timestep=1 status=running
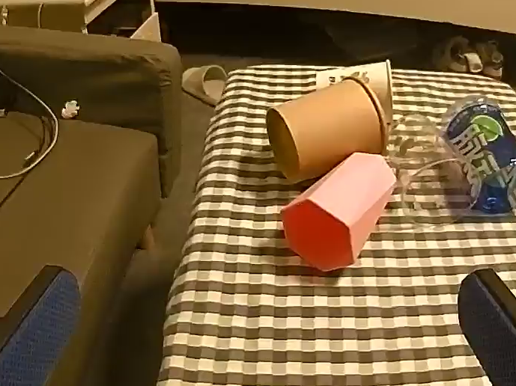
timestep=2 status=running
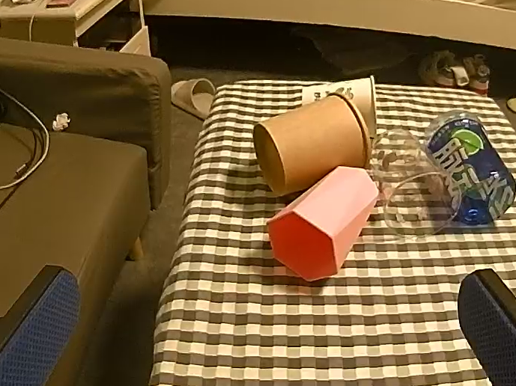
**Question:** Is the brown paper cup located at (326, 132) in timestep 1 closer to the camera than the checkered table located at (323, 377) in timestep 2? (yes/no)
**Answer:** no

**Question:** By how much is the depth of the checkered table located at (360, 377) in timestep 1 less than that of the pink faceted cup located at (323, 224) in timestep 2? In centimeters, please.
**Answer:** 5.8 cm

